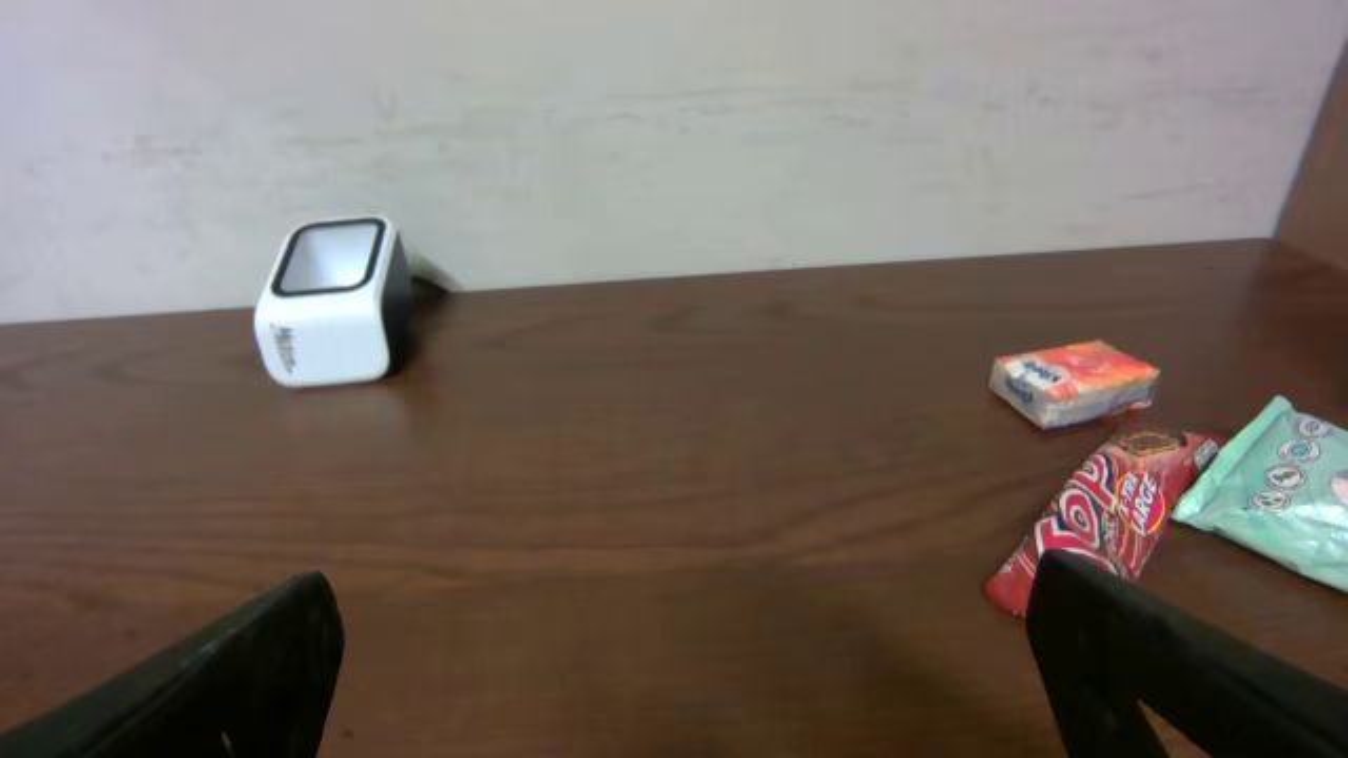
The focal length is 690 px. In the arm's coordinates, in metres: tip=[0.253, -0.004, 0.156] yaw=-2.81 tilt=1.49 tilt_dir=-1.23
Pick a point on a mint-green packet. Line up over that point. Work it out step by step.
Mint-green packet: pixel (1285, 489)
Spot straight below the gripper: below the picture
Gap right in the picture: about 0.262 m
Gap up in the picture: about 0.173 m
Picture right, in the arm's axes = (cos(yaw), sin(yaw)) = (cos(-2.81), sin(-2.81)) = (-0.946, -0.326)
Picture up, in the arm's axes = (-sin(yaw), cos(yaw)) = (0.326, -0.946)
Move = gap right * picture right + gap up * picture up = 0.262 * (-0.946, -0.326) + 0.173 * (0.326, -0.946) = (-0.191, -0.249) m
New position = tip + move = (0.253, -0.004) + (-0.191, -0.249) = (0.062, -0.253) m
Length of the move = sqrt((-0.191)^2 + (-0.249)^2) = 0.314 m
Lined up already (within 0.02 m)? 0.314 >= 0.02, so no
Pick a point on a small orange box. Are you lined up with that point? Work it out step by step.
Small orange box: pixel (1075, 384)
Spot straight below the gripper: below the picture
Gap right in the picture: about 0.217 m
Gap up in the picture: about 0.268 m
Picture right, in the arm's axes = (cos(yaw), sin(yaw)) = (cos(-2.81), sin(-2.81)) = (-0.946, -0.326)
Picture up, in the arm's axes = (-sin(yaw), cos(yaw)) = (0.326, -0.946)
Move = gap right * picture right + gap up * picture up = 0.217 * (-0.946, -0.326) + 0.268 * (0.326, -0.946) = (-0.118, -0.324) m
New position = tip + move = (0.253, -0.004) + (-0.118, -0.324) = (0.135, -0.328) m
Length of the move = sqrt((-0.118)^2 + (-0.324)^2) = 0.345 m
Lined up (within 0.02 m)? 0.345 >= 0.02, so no
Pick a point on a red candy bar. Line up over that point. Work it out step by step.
Red candy bar: pixel (1098, 523)
Spot straight below the gripper: below the picture
Gap right in the picture: about 0.182 m
Gap up in the picture: about 0.170 m
Picture right, in the arm's axes = (cos(yaw), sin(yaw)) = (cos(-2.81), sin(-2.81)) = (-0.946, -0.326)
Picture up, in the arm's axes = (-sin(yaw), cos(yaw)) = (0.326, -0.946)
Move = gap right * picture right + gap up * picture up = 0.182 * (-0.946, -0.326) + 0.170 * (0.326, -0.946) = (-0.117, -0.220) m
New position = tip + move = (0.253, -0.004) + (-0.117, -0.220) = (0.136, -0.224) m
Length of the move = sqrt((-0.117)^2 + (-0.220)^2) = 0.249 m
Lined up already (within 0.02 m)? 0.249 >= 0.02, so no
